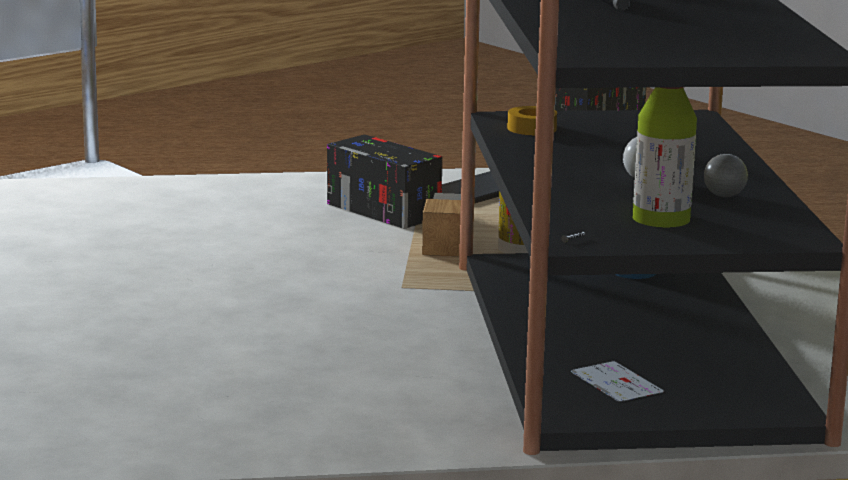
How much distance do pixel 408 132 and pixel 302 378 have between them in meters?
3.740

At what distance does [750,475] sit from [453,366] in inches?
13.44

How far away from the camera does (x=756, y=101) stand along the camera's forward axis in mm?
5848

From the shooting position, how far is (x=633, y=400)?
1814 mm

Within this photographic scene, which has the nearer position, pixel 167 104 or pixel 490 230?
pixel 490 230

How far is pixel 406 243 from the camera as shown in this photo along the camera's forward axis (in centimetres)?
230.1

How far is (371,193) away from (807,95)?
3553mm

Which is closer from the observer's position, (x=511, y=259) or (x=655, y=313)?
(x=655, y=313)

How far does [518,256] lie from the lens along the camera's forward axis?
220.7 centimetres

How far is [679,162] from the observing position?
1749 mm

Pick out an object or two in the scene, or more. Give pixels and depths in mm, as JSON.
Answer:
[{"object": "ball", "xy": [725, 175], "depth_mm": 1836}, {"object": "card", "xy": [617, 381], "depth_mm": 1855}]

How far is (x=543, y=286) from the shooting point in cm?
168.3

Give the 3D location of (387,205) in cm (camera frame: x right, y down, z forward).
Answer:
(-4.6, -4.3, 236.2)

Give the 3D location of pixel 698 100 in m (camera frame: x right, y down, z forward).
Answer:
(0.880, -0.447, 6.031)

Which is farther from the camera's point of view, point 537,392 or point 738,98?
point 738,98

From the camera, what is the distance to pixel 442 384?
188.9cm

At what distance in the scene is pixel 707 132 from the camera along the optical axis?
208.9cm

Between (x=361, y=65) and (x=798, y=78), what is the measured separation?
15.759ft
